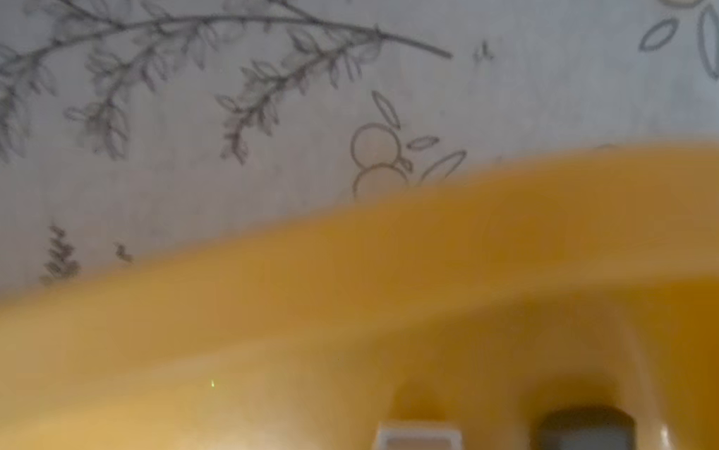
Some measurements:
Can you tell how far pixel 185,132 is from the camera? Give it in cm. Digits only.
9.1
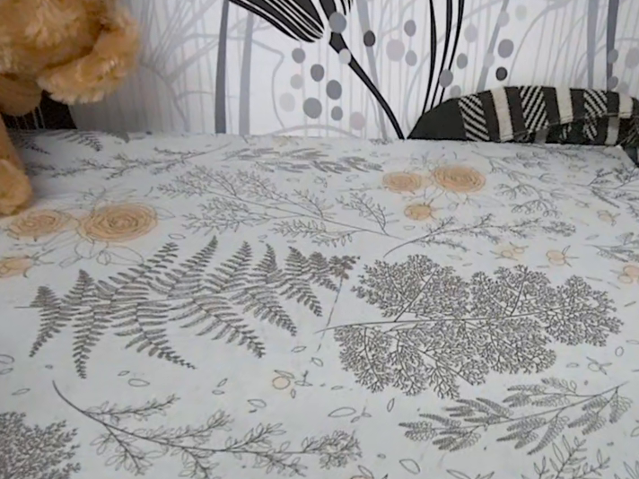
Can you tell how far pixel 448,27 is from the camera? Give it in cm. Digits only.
45.5
